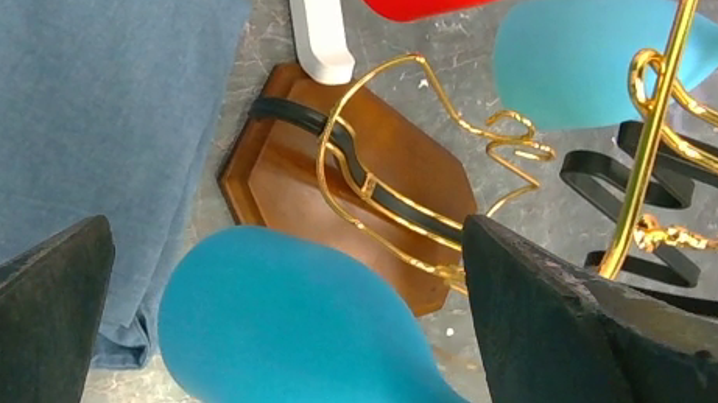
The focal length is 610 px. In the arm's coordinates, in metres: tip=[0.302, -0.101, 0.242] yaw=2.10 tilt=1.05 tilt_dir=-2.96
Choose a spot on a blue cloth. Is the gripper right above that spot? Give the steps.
Blue cloth: at (8, 66)
Spot straight below the gripper: (88, 208)
Error right in the picture: about -0.041 m
Error up in the picture: about 0.074 m
Picture right, in the arm's axes = (cos(yaw), sin(yaw)) = (cos(2.10), sin(2.10)) = (-0.505, 0.863)
Picture up, in the arm's axes = (-sin(yaw), cos(yaw)) = (-0.863, -0.505)
Move = error right * picture right + error up * picture up = -0.041 * (-0.505, 0.863) + 0.074 * (-0.863, -0.505) = (-0.043, -0.073) m
Goal = tip + move = (0.302, -0.101) + (-0.043, -0.073) = (0.259, -0.174) m
Length of the move = sqrt((-0.043)^2 + (-0.073)^2) = 0.085 m
Lined up (within 0.02 m)? 0.085 >= 0.02, so no
